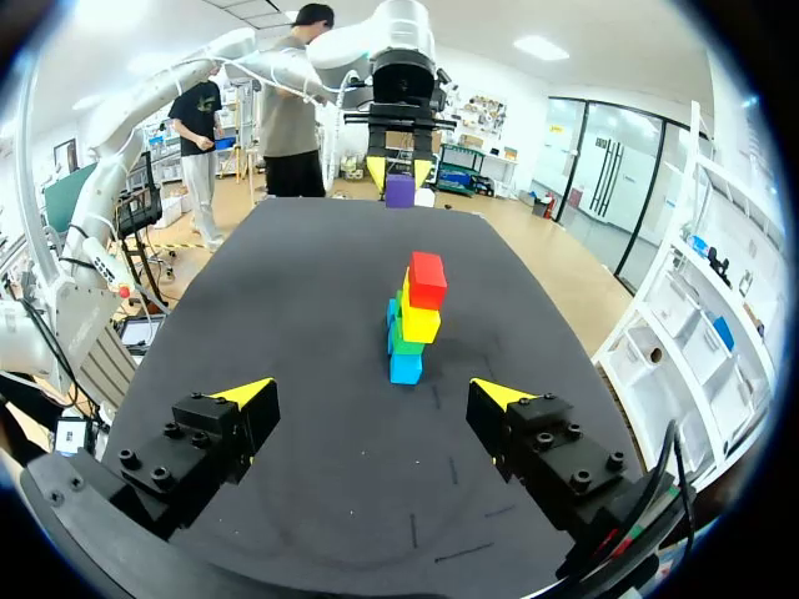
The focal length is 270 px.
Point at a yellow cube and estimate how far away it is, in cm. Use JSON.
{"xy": [420, 323], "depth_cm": 24.8}
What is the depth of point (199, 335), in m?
0.292
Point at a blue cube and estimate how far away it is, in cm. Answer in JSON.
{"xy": [406, 367], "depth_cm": 27.5}
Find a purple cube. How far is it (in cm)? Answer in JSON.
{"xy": [401, 186], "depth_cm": 25.8}
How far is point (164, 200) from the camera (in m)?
2.121
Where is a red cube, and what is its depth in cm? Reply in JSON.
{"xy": [426, 277], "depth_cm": 24.8}
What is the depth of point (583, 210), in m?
3.244
